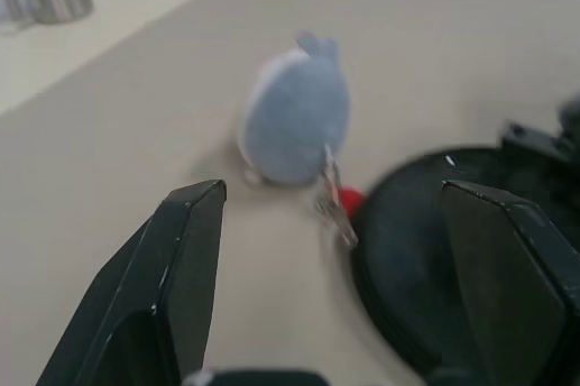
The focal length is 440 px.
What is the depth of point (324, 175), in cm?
30.7
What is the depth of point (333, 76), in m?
0.274
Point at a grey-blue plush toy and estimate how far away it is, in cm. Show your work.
Pixel: (294, 120)
Opposite edges: (275, 181), (323, 38)
Size in the image = sqrt((323 - 275)^2 + (181 - 38)^2) = 151 px
Real size ≈ 9.7 cm
Depth = focal length * real size / size in the image = 440 * 9.7 / 151 = 28.3 cm
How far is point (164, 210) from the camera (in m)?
0.078
